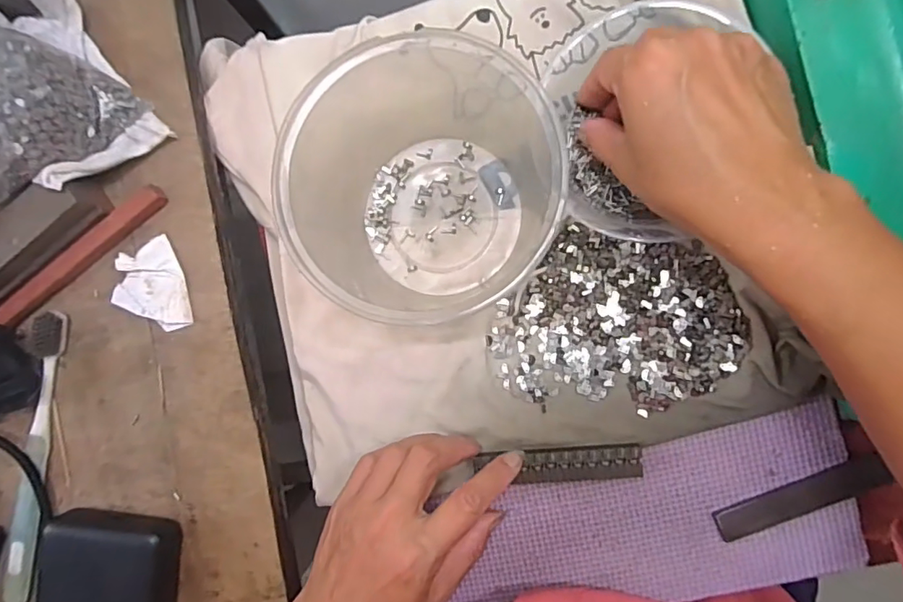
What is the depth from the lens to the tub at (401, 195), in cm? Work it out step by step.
Edges: (418, 28), (418, 326)
Real size parallel to the image plane ≈ 16.8 cm
Apparent size = 326 - 28 = 298 px
Focal length ≈ 540 px
Distance from the camera = focal length * real size / apparent size = 540 * 16.8 / 298 = 30.4 cm
